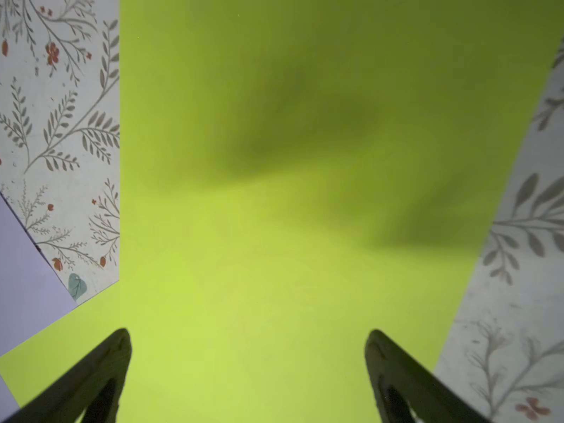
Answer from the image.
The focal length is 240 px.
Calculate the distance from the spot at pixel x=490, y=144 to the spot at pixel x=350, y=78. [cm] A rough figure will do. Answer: approx 7 centimeters
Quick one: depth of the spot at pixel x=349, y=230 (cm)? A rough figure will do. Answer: 13 centimeters.
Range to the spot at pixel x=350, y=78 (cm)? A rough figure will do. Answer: Looks like 12 centimeters.
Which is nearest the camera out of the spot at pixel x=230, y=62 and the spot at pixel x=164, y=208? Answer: The spot at pixel x=230, y=62 is closer.
